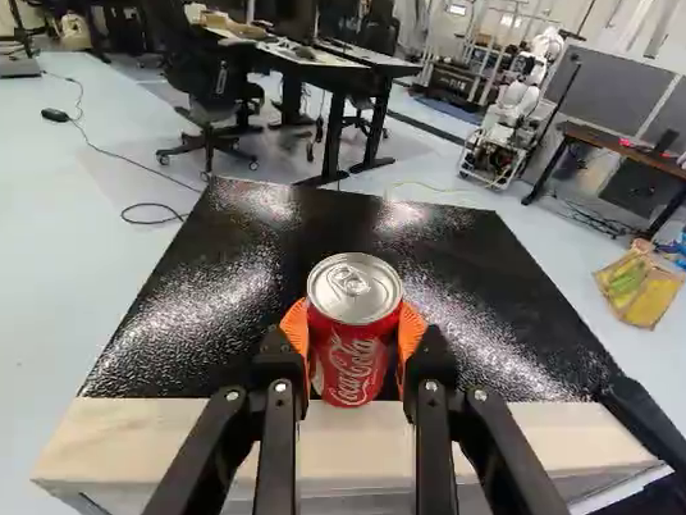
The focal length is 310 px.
Taking depth into account, the red can near (352,328) and the spot at (222,422) are 59 millimetres apart.
The red can near (352,328) sits 127 millimetres from the camera.
Between the spot at (630,340) and the spot at (86,117), the object deeper in the scene is the spot at (86,117).
Comparing how far the spot at (222,422) and the spot at (398,141) are from the camera, the nearer is the spot at (222,422).
Between the spot at (352,162) and the spot at (415,251), the lens is nearest to the spot at (415,251).
The spot at (355,399) appears at a camera distance of 166 millimetres.
